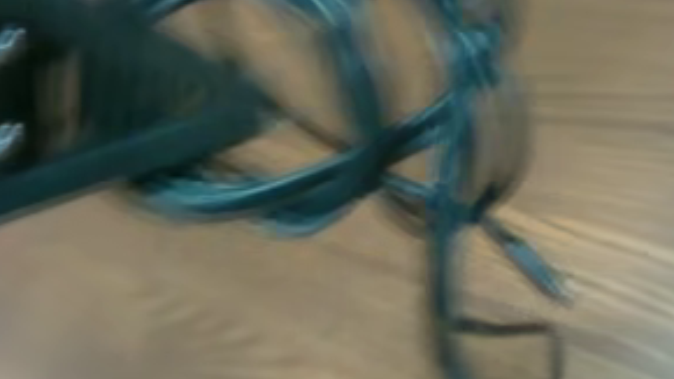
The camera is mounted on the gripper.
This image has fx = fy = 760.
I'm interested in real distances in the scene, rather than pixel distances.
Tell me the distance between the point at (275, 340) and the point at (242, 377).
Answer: around 3.7 cm
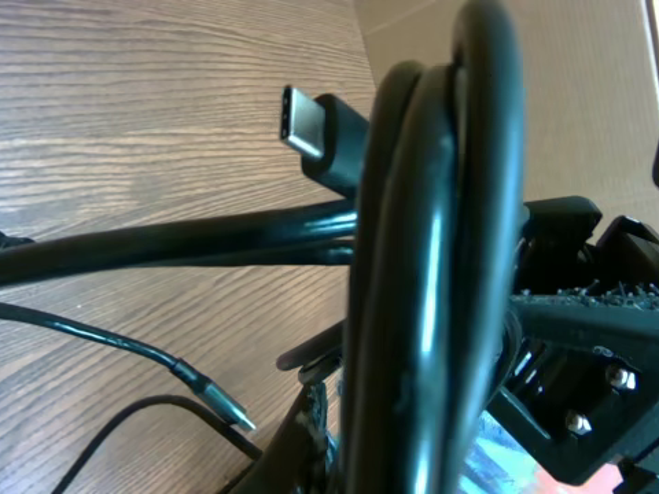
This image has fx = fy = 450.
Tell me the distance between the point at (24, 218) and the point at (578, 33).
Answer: around 72.0 cm
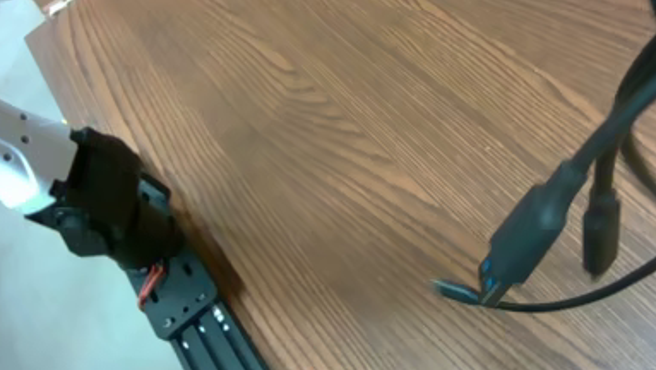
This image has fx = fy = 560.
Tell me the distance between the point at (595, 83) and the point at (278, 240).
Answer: around 32.6 cm
